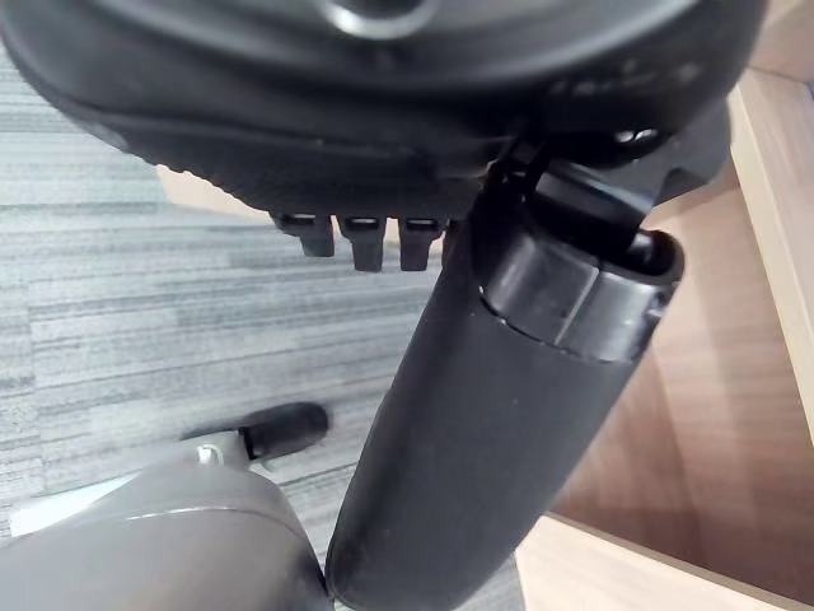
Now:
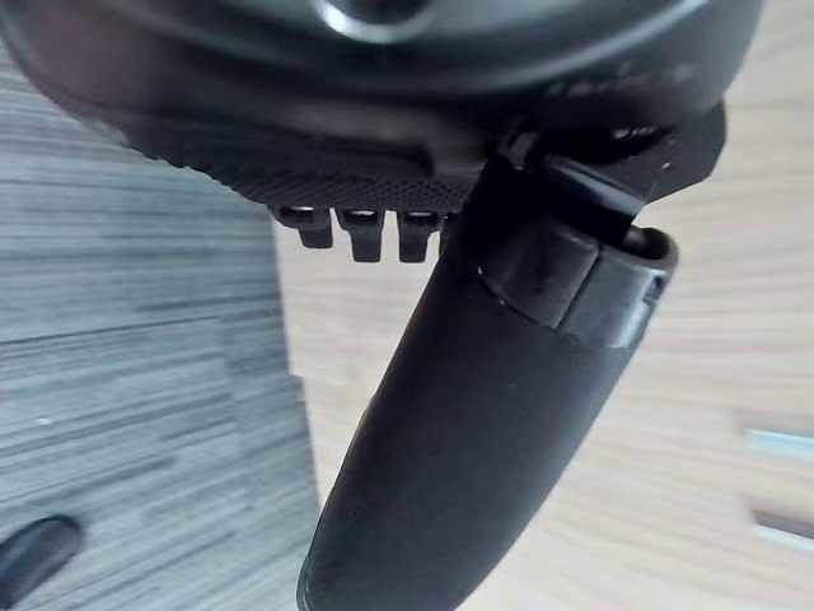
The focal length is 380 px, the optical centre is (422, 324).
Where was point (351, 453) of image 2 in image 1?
on the gripper
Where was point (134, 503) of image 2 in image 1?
out of view
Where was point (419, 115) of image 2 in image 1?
on the gripper
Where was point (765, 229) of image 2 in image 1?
out of view
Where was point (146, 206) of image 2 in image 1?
[371, 353]
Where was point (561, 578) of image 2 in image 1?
out of view
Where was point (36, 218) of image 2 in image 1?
[297, 377]
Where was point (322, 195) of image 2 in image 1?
on the gripper
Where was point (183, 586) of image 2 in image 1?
out of view
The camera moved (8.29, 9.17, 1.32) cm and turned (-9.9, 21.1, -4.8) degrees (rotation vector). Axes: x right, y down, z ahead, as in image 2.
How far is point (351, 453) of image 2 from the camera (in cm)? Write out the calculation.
In image 1: it moves with the camera, so can't triangulate
Depth by eye ≈ 6.8 cm
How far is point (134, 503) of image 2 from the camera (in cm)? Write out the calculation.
In image 1: out of view, so can't triangulate
Depth by eye ≈ 52.4 cm
